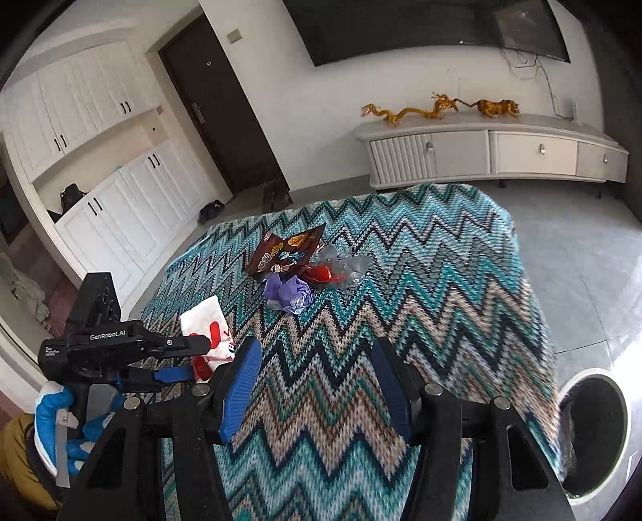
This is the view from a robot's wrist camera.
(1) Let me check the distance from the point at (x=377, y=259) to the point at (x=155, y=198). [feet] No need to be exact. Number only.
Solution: 7
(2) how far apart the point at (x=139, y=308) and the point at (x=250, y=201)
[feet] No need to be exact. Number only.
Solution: 4
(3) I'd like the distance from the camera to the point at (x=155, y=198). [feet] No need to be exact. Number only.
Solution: 6
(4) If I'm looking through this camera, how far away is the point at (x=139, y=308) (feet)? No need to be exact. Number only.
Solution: 5
